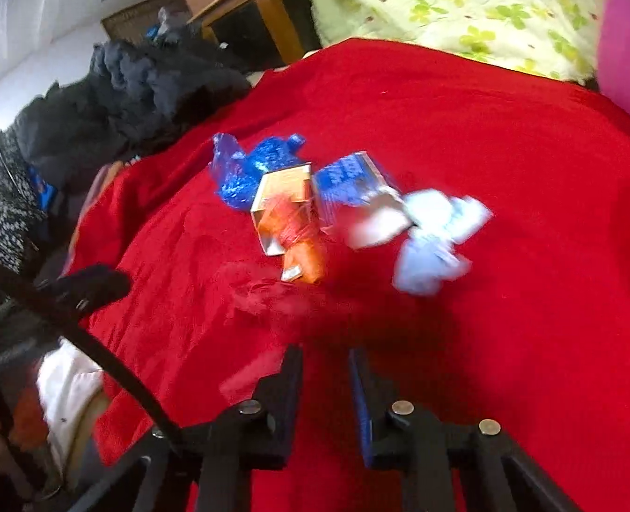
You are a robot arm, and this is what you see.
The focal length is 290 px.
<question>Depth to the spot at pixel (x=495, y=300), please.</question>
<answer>0.149 m or so.</answer>
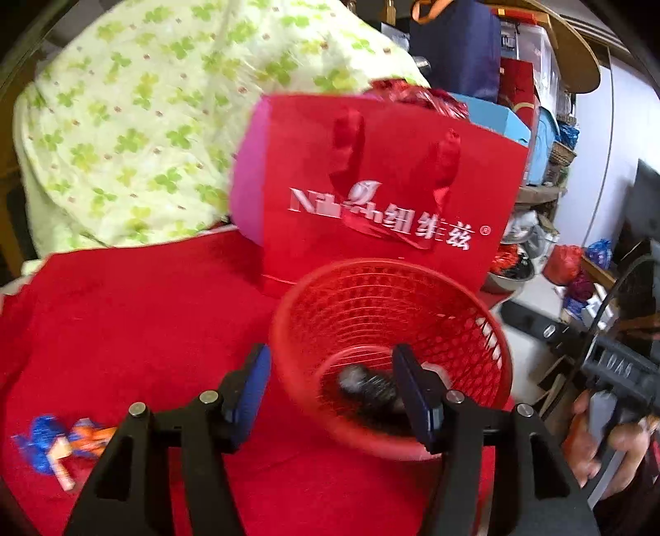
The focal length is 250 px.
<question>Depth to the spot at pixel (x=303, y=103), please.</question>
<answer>0.255 m or so.</answer>
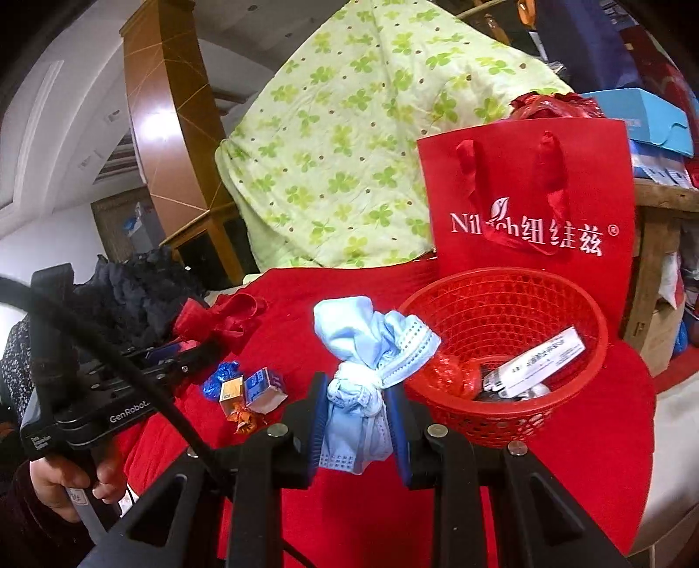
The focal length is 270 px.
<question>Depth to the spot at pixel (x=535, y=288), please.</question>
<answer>0.291 m or so.</answer>
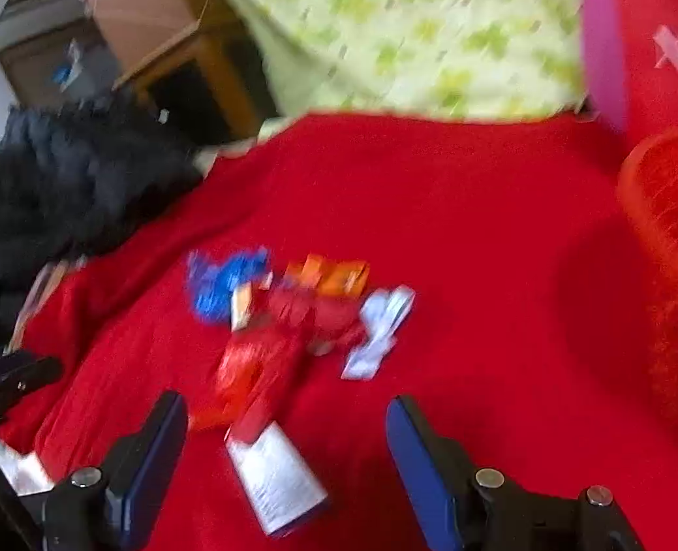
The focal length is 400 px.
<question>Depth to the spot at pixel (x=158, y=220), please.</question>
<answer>0.765 m or so.</answer>
